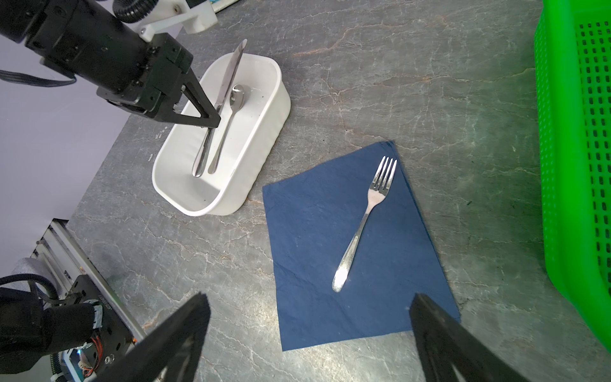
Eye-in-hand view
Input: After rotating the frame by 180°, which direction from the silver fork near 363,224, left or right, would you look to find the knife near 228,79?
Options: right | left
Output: right
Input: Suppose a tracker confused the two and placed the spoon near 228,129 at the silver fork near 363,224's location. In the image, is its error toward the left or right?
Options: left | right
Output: right
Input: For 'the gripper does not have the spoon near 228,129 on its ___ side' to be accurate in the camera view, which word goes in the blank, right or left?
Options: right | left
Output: right
